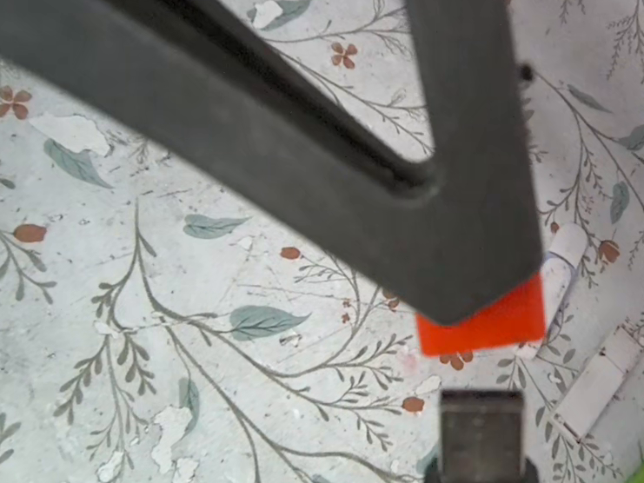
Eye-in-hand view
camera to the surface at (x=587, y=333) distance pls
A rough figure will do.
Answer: 0.26 m
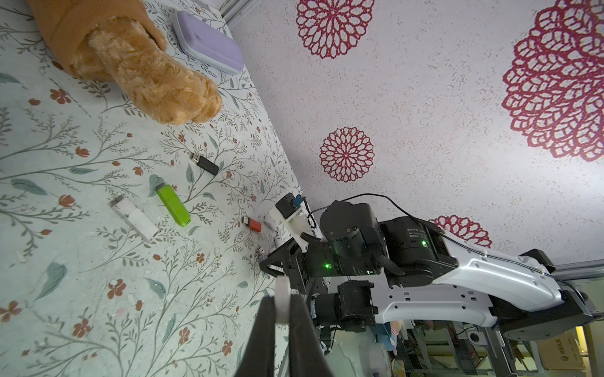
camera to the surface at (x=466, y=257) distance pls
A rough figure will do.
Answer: 0.29 m
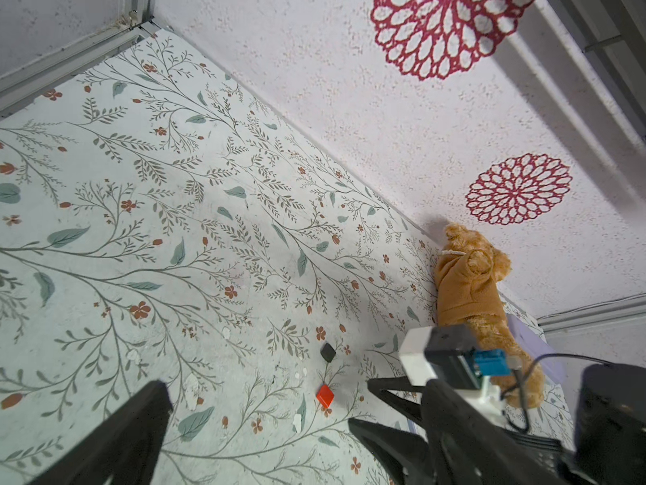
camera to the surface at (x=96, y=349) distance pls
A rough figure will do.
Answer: 0.21 m
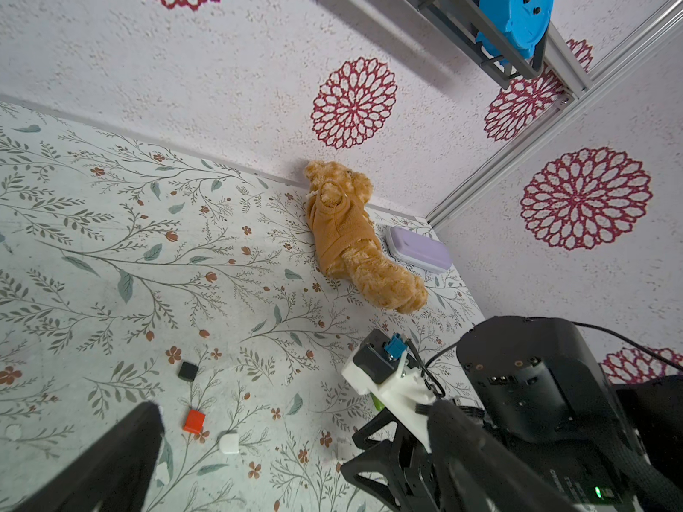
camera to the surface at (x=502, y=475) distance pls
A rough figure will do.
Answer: 0.07 m
